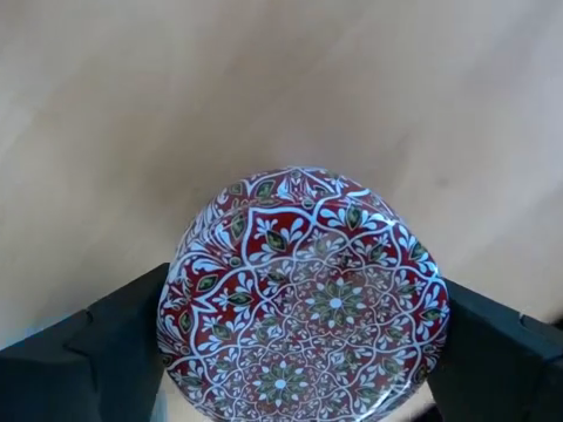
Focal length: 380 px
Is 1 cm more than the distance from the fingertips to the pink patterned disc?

No.

